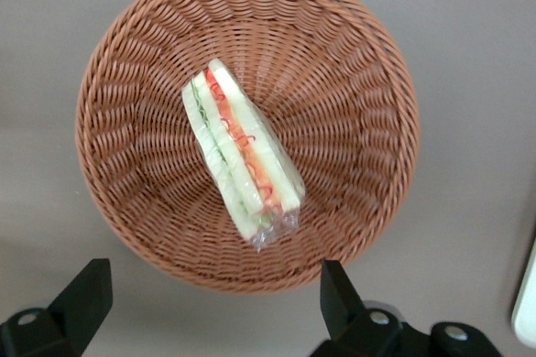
(1) the move, not forward, that aims the claw at the round reddish-brown basket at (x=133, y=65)?
Solution: Left by 3.4 in, up by 4.0 in.
(2) To point the jaws dead-on at the sandwich, how much should they move horizontally and vertically in the gripper's frame?
Solution: Right by 0.4 in, up by 1.3 in.
(3) How far is the round reddish-brown basket beyond where the jaws currently end, along the gripper axis?
Solution: About 6.7 in.
(4) Tell me the along-axis distance from the gripper's tips to the sandwich.
Solution: About 4.0 in.
